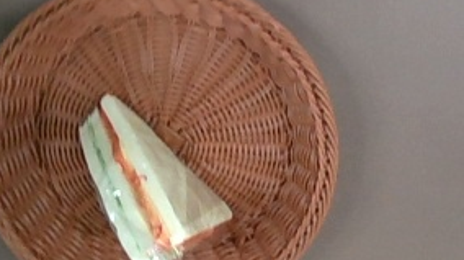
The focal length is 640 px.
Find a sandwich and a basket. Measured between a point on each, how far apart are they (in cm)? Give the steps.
Sandwich: at (147, 188), depth ≈ 47.1 cm
Basket: at (240, 113), depth ≈ 53.9 cm
Gap in the image plane ≈ 8.1 cm
Depth gap = 53.9 − 47.1 = 6.8 cm
Total distance = √(gap in the image plane² + depth gap²) = √(8.1² + 6.8²) = 10.6 cm
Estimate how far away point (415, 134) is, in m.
0.57
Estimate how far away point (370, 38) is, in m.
0.55
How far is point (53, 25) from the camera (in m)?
0.49
